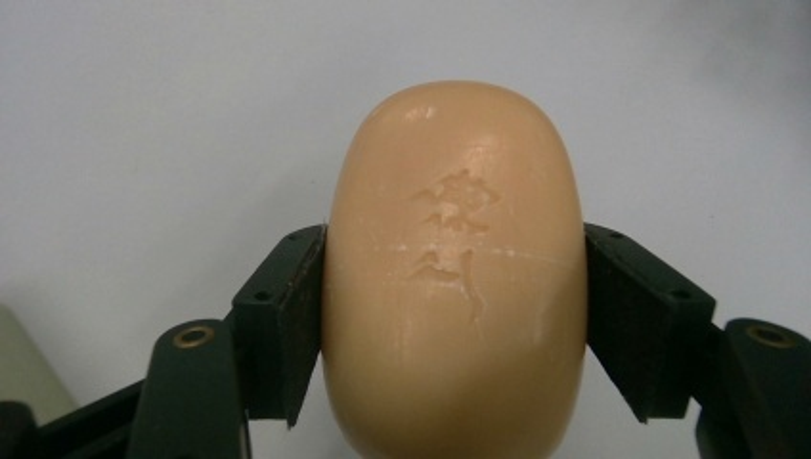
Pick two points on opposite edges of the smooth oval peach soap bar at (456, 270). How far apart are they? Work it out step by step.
Physical size ≈ 5.1 cm
Endpoints: (326, 270), (584, 270)
Apparent size = 584 - 326 = 258 px
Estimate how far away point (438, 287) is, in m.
0.07
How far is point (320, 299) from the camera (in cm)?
8.6
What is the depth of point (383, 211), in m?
0.08
